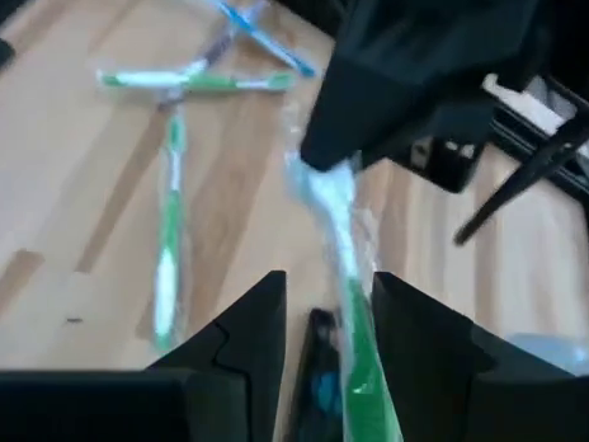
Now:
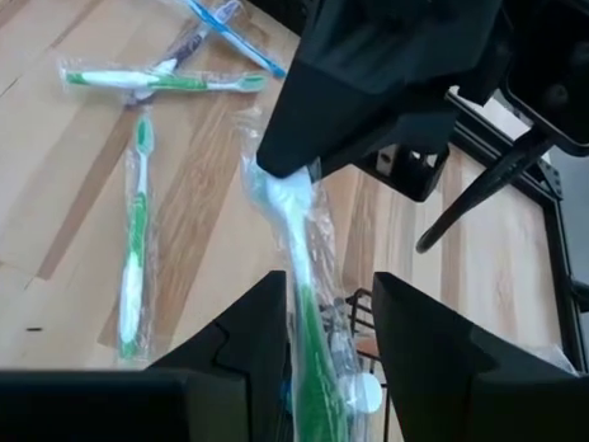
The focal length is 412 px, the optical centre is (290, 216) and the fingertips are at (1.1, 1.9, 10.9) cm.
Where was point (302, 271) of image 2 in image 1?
[348, 263]
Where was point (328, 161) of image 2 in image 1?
[369, 154]
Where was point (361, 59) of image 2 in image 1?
[399, 51]
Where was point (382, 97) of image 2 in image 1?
[421, 88]
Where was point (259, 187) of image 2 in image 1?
[301, 181]
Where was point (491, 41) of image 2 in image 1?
[533, 26]
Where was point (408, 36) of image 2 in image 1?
[446, 26]
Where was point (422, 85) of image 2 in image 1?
[460, 75]
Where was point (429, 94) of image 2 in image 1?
[467, 84]
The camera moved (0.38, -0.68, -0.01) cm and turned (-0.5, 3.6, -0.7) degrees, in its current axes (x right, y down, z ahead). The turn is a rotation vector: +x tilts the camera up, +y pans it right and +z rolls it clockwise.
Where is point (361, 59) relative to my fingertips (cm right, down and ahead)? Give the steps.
Same point in image 1: (399, 51)
Lens distortion: small
With the camera's turn undone = (399, 51) rotated by (0.5, -3.6, 0.7) degrees = (374, 50)
Parallax in x = 374 - 361 = 13 px
Pixels from centre = 374 - 290 = 84 px
Depth = (focal length * move right - pixels from centre * move ahead) / parallax = (412 * 0.38 - 84 * (-0.01)) / 13 = (156.56 - (-0.84)) / 13 = 157.4 / 13 = 12.1 cm
Right of the camera = (x - centre x) * depth / focal length = (361 - 290) * 12.1 / 412 = 2.1 cm
Down from the camera = (y - centre y) * depth / focal length = (59 - 216) * 12.1 / 412 = -4.6 cm
Offset = (right, down, depth) - fingertips = (2.1, -4.6, 12.1) - (1.1, 1.9, 10.9) = (1.0, -6.5, 1.2) cm
Would closing now pinch that exact spot? no
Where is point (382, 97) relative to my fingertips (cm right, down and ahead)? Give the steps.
Same point in image 1: (421, 88)
Lens distortion: small
With the camera's turn undone = (421, 88) rotated by (0.5, -3.6, 0.7) degrees = (395, 88)
Parallax in x = 395 - 382 = 13 px
Pixels from centre = 395 - 290 = 105 px
Depth = (focal length * move right - pixels from centre * move ahead) / parallax = (412 * 0.38 - 105 * (-0.01)) / 13 = (156.56 - (-1.05)) / 13 = 157.61 / 13 = 12.1 cm
Right of the camera = (x - centre x) * depth / focal length = (382 - 290) * 12.1 / 412 = 2.7 cm
Down from the camera = (y - centre y) * depth / focal length = (97 - 216) * 12.1 / 412 = -3.5 cm
Offset = (right, down, depth) - fingertips = (2.7, -3.5, 12.1) - (1.1, 1.9, 10.9) = (1.6, -5.4, 1.2) cm
Would closing now pinch that exact spot? no
